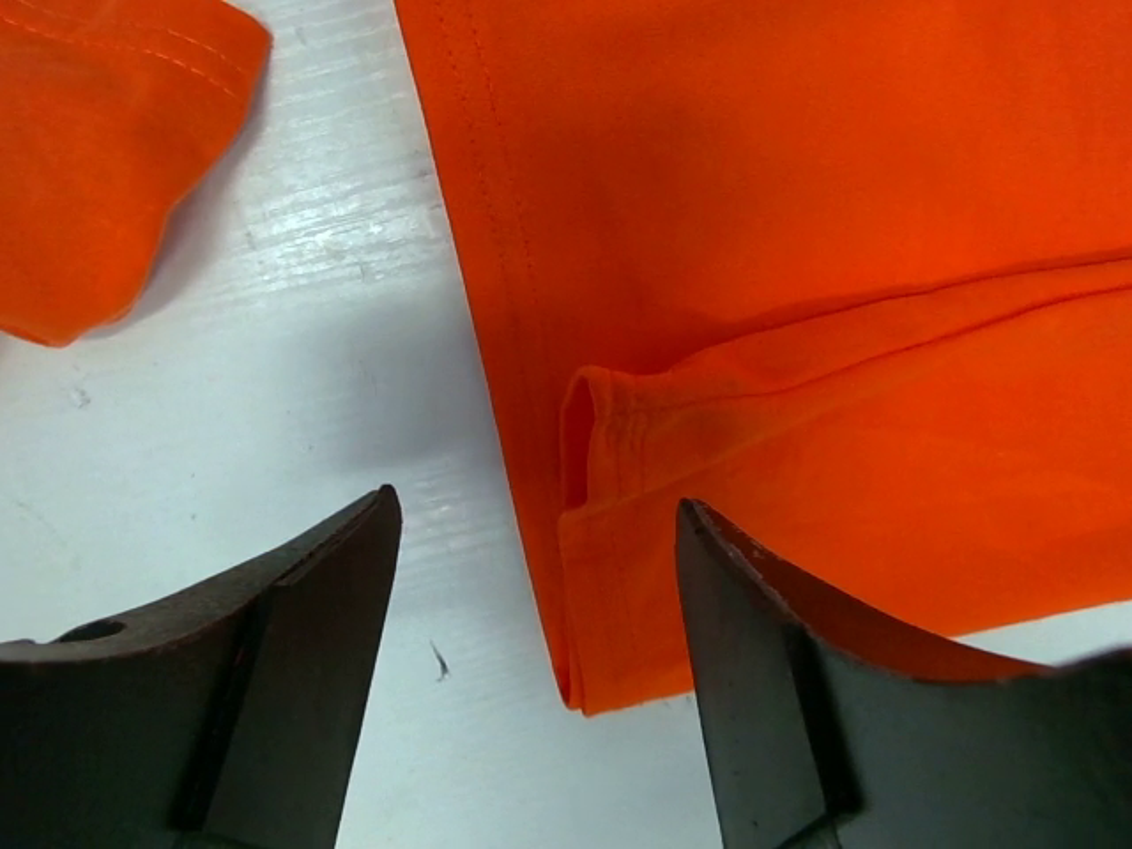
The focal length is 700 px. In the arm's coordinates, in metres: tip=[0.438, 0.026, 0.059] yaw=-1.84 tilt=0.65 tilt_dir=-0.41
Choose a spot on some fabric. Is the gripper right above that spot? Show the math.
Fabric: pixel (124, 92)
Where the gripper would land: (527, 456)
Error right in the image ≈ -0.083 m
Error up in the image ≈ 0.086 m
Image right, in the arm's axes = (cos(yaw), sin(yaw)) = (cos(-1.84), sin(-1.84)) = (-0.266, -0.964)
Image up, in the arm's axes = (-sin(yaw), cos(yaw)) = (0.964, -0.266)
Move = error right × image right + error up × image up = -0.083 × (-0.266, -0.964) + 0.086 × (0.964, -0.266) = (0.105, 0.057) m
Goal = tip + move = (0.438, 0.026) + (0.105, 0.057) = (0.543, 0.083) m
Length of the move = √(0.105² + 0.057²) = 0.119 m
Lined up (within 0.02 m)? 0.119 ≥ 0.02, so no
